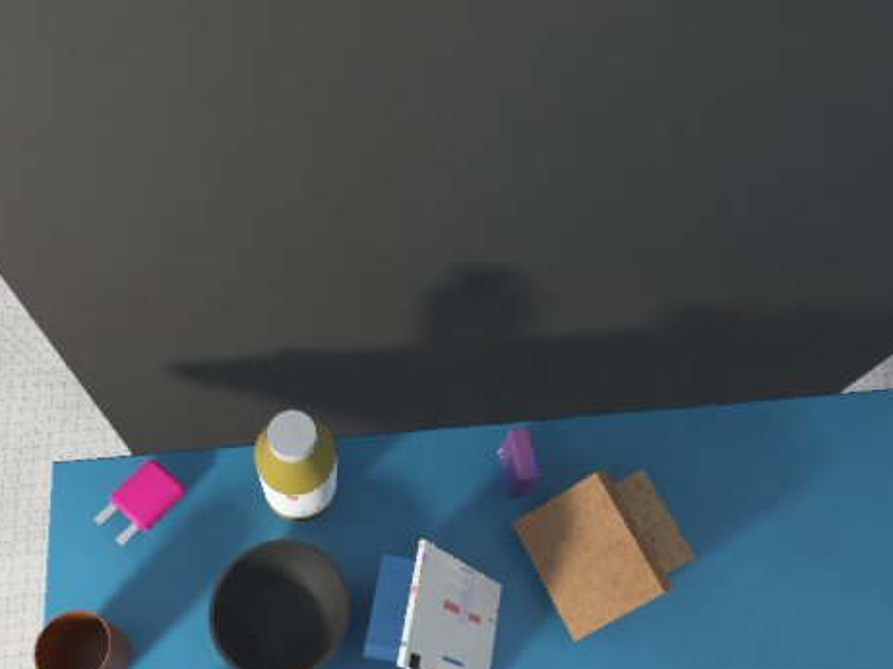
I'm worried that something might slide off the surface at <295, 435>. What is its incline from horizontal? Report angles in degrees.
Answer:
0
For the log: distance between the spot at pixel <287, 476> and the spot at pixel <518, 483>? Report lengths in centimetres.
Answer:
17
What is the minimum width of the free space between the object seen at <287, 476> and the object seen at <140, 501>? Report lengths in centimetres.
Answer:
6
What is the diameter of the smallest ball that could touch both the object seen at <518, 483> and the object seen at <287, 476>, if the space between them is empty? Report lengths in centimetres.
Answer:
13
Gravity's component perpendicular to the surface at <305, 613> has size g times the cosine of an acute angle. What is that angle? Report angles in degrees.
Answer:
0
